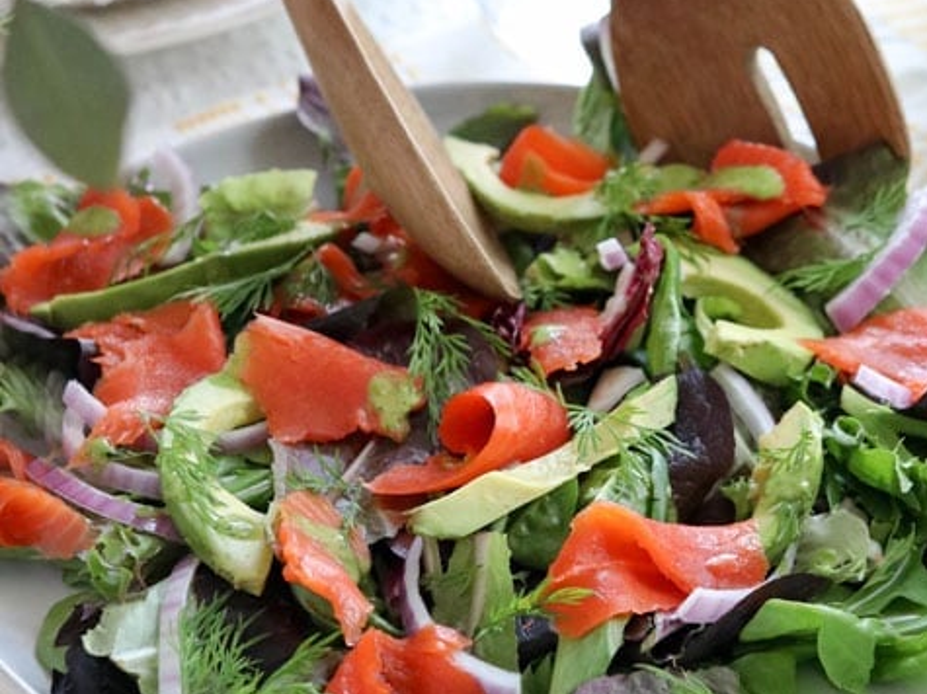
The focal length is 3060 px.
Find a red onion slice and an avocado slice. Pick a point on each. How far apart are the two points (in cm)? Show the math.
Red onion slice: at (174, 669), depth ≈ 81.5 cm
Avocado slice: at (184, 277), depth ≈ 93.9 cm
Gap in the image plane ≈ 10.5 cm
Depth gap = 93.9 − 81.5 = 12.4 cm
Distance = √(gap in the image plane² + depth gap²) = √(10.5² + 12.4²) = 16.2 cm
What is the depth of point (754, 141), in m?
0.99
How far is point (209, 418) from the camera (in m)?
0.88
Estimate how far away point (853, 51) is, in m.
0.96
